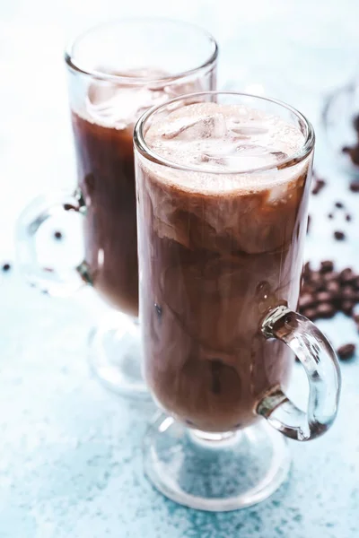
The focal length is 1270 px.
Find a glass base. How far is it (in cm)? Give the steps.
Pixel: (215, 464)
Edge pixels: (145, 460), (287, 469)
Size in the image = √((287 − 145)² + (469 − 460)²) = 142 px
Actual size ≈ 6.7 cm
Distance = focal length × actual size ÷ size in the image = 1270 × 6.7 ÷ 142 = 59.9 cm
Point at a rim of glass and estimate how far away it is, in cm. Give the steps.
Pixel: (179, 166)
Edge pixels: (134, 135), (313, 139)
Size in the image = √((313 − 134)² + (139 − 135)²) = 179 px
Actual size ≈ 7.0 cm
Distance = focal length × actual size ÷ size in the image = 1270 × 7.0 ÷ 179 = 49.7 cm
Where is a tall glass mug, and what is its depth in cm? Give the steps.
Pixel: (224, 297)
Edge pixels: (217, 92), (232, 508)
Size in the image = √((232 − 217)² + (508 − 92)²) = 416 px
Actual size ≈ 17.0 cm
Distance = focal length × actual size ÷ size in the image = 1270 × 17.0 ÷ 416 = 51.9 cm
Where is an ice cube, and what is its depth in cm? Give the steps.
Pixel: (196, 127)
Edge pixels: (162, 132), (225, 125)
Size in the image = √((225 − 162)² + (132 − 125)²) = 63 px
Actual size ≈ 2.6 cm
Distance = focal length × actual size ÷ size in the image = 1270 × 2.6 ÷ 63 = 52.4 cm
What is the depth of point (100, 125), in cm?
56.8
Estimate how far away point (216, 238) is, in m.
0.497
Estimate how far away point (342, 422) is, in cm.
61.4
